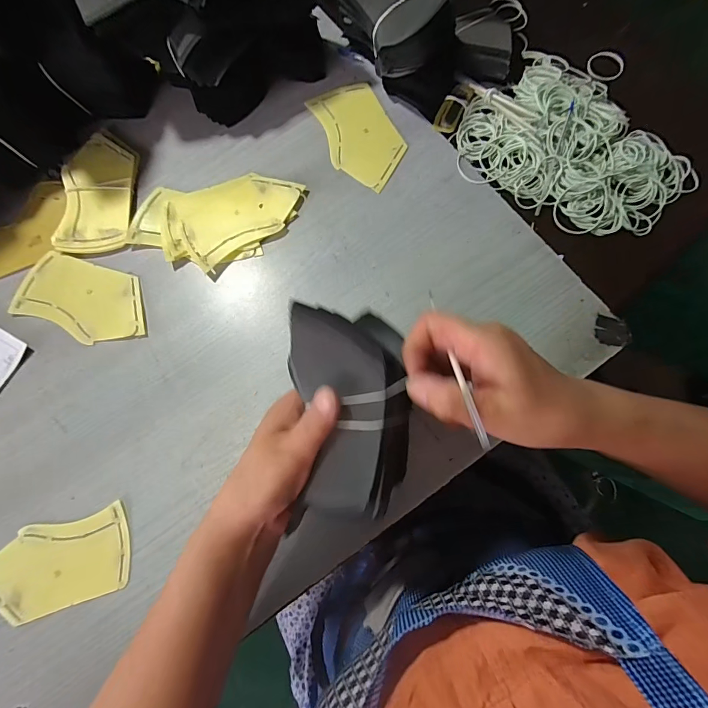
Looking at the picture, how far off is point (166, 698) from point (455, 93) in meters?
0.60

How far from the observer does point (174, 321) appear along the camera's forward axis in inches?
15.39

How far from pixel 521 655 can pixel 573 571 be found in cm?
7.1

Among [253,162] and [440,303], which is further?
[253,162]

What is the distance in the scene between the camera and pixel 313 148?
16.97 inches

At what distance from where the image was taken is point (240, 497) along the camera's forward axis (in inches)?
9.86

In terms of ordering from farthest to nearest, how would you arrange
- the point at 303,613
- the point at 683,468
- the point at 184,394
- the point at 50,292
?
the point at 303,613, the point at 50,292, the point at 184,394, the point at 683,468

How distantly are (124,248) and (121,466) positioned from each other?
0.748ft

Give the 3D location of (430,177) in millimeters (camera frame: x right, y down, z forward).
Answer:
(84, -191, 406)

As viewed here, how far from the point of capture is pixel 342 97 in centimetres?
44.8

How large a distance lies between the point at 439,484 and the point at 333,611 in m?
0.20

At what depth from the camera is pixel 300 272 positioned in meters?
0.39

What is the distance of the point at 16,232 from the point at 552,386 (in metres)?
0.56

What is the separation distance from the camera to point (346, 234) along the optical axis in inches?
15.67

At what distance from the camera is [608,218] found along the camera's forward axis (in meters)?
0.37

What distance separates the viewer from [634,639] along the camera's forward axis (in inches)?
7.20

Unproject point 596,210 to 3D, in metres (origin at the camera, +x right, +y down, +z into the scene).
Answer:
(0.250, -0.146, 0.374)

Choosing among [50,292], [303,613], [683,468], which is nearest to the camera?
[683,468]

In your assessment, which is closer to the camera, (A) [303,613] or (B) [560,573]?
(B) [560,573]

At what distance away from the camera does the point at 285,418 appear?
27.0 centimetres

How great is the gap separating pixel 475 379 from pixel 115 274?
38.4 cm

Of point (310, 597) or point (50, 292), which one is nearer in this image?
point (50, 292)

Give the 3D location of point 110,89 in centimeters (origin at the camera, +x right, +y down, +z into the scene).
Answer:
(-26.6, -29.0, 43.2)
